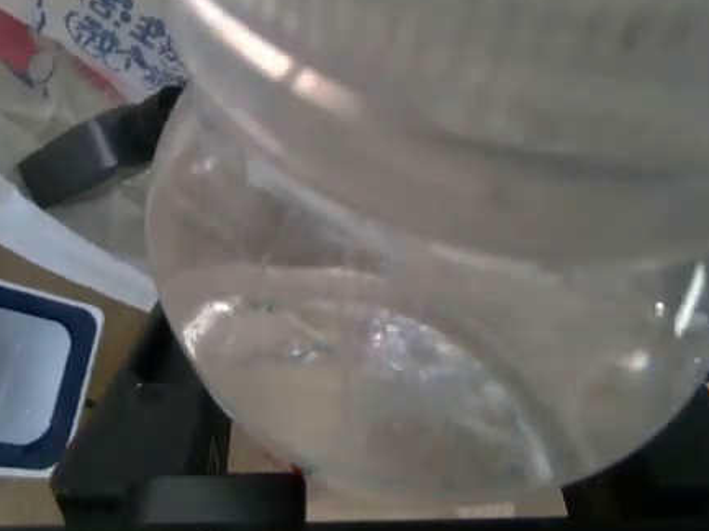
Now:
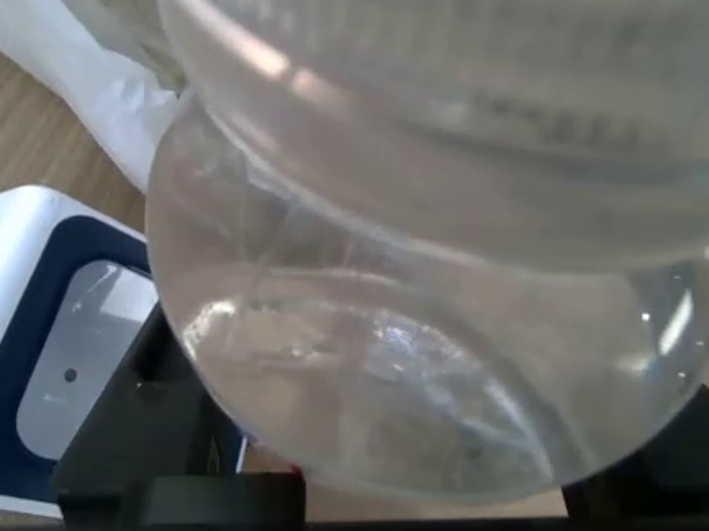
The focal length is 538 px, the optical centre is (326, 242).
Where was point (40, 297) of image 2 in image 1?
out of view
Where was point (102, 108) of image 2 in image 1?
out of view
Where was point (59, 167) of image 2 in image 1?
out of view
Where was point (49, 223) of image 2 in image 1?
out of view
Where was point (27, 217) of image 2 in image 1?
out of view
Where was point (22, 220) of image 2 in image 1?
out of view
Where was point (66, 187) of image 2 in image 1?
out of view
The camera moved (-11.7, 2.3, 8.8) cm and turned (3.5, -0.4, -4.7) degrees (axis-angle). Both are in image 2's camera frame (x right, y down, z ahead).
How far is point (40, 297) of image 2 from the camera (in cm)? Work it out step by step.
In image 1: out of view, so can't triangulate
Depth: about 18.3 cm
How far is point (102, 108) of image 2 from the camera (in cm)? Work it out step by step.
In image 1: out of view, so can't triangulate
Depth: about 21.0 cm
